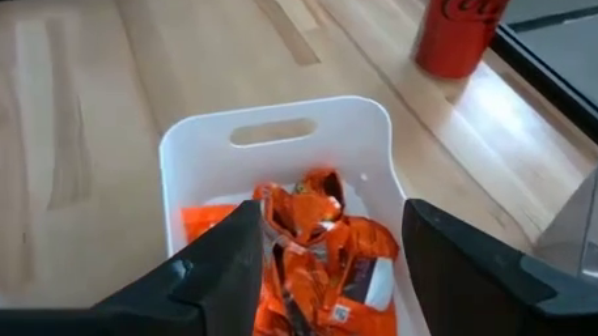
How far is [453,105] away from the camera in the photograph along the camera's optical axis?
1.280 ft

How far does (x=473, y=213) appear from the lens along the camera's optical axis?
0.321 metres

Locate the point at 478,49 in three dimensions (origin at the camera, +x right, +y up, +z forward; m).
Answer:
(0.161, 0.107, 0.377)

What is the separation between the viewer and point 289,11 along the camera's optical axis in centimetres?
46.2

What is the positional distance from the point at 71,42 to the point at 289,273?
0.318 meters

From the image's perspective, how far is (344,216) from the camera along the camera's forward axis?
0.280 meters

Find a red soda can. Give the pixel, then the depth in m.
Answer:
(467, 3), 0.341 m

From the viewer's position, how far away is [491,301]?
7.1 cm

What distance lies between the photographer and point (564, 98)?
390 mm

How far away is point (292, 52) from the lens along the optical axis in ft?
1.378

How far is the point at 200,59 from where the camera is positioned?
403 mm

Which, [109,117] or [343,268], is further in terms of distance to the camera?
[109,117]

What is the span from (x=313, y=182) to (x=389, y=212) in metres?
0.055

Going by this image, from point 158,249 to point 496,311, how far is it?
252 mm

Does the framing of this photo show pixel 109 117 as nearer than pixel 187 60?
Yes

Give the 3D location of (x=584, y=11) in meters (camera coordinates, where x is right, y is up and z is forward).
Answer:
(1.491, 0.820, 2.164)

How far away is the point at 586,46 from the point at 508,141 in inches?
82.10

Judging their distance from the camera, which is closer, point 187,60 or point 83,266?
point 83,266
